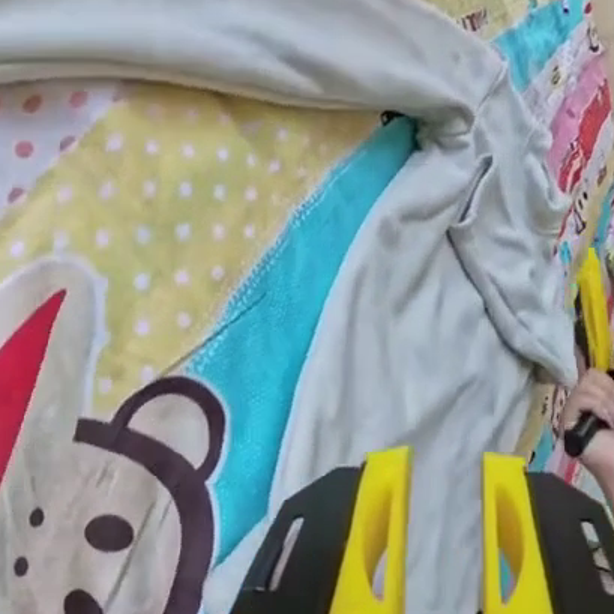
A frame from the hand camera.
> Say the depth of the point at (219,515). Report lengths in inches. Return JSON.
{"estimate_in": 9.0}
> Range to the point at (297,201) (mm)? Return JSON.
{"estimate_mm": 295}
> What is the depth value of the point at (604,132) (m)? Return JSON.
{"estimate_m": 1.090}
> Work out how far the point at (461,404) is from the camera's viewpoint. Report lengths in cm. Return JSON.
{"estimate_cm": 45.8}
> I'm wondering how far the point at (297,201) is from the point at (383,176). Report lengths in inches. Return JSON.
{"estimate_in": 4.1}
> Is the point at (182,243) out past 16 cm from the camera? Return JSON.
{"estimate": true}
